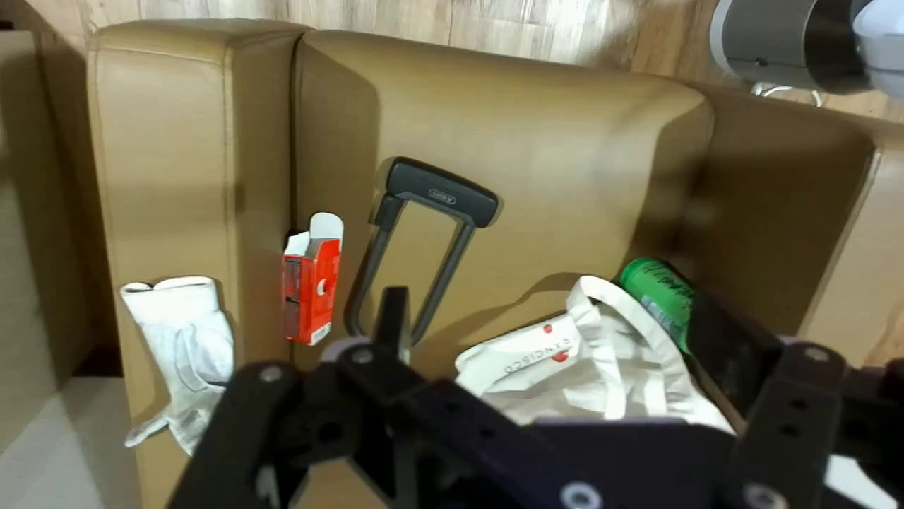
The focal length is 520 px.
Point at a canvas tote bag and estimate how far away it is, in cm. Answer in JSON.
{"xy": [536, 353], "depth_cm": 74.4}
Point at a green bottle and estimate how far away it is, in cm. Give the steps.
Position in the image: (657, 293)
Endpoints: (651, 315), (687, 281)
Size in the image = √((687 - 651)² + (315 - 281)²) = 50 px
True size ≈ 6.5 cm
Distance from the camera = focal length × true size / size in the image = 520 × 6.5 / 50 = 67.6 cm
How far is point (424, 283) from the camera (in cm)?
70.6
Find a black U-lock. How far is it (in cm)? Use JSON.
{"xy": [441, 189], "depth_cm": 63.2}
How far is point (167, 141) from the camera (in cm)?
38.6
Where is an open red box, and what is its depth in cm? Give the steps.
Position in the image: (310, 286)
Endpoints: (301, 344), (317, 213)
Size in the image = √((317 - 301)² + (344 - 213)²) = 132 px
True size ≈ 18.0 cm
Distance from the camera = focal length × true size / size in the image = 520 × 18.0 / 132 = 70.9 cm
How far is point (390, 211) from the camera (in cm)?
64.5
